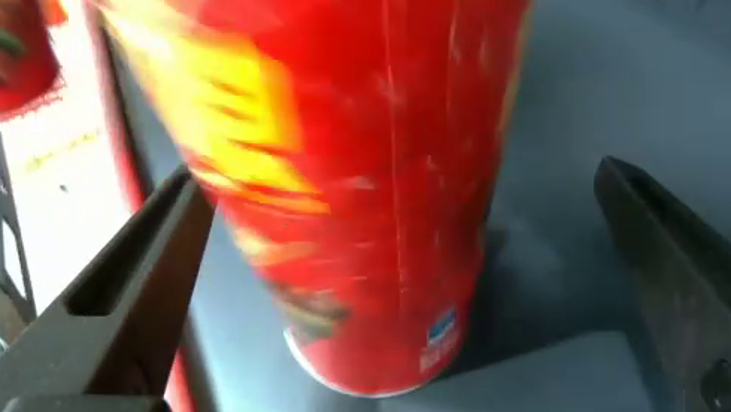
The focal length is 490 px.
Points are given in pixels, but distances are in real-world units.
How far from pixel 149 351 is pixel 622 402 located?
159 millimetres

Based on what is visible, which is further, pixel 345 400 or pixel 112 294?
pixel 345 400

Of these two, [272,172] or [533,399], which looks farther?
[533,399]

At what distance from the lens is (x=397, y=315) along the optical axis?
0.120 m

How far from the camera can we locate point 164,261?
0.090 m

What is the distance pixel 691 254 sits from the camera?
3.41 inches

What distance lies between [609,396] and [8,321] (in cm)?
35.5

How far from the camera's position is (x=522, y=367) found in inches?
7.10

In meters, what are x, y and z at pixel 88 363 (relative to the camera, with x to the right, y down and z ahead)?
(-0.038, 0.022, 0.069)

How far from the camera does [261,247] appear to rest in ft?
0.332

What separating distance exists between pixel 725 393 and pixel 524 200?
15.1 cm

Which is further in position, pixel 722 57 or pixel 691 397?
pixel 722 57

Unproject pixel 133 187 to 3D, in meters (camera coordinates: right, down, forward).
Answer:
(-0.120, -0.010, 0.254)

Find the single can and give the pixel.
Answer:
[379,111]

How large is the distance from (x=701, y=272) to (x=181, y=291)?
0.315 ft

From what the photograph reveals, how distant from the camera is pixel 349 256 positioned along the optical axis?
0.323ft

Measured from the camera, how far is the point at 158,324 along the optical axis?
0.290 ft

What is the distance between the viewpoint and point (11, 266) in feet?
1.171
